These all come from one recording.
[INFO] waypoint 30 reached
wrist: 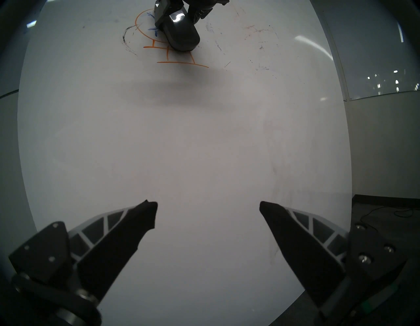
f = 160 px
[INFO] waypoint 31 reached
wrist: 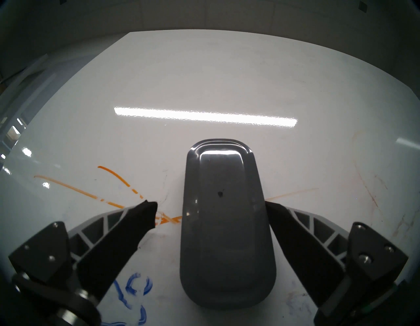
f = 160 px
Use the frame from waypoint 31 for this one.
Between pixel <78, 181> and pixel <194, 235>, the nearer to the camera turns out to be pixel <194, 235>.
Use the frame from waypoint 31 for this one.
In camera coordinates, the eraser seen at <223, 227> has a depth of 3.7in.
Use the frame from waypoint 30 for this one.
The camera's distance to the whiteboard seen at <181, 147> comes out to 11.2in.
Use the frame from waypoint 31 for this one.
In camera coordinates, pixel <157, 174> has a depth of 5.9in.
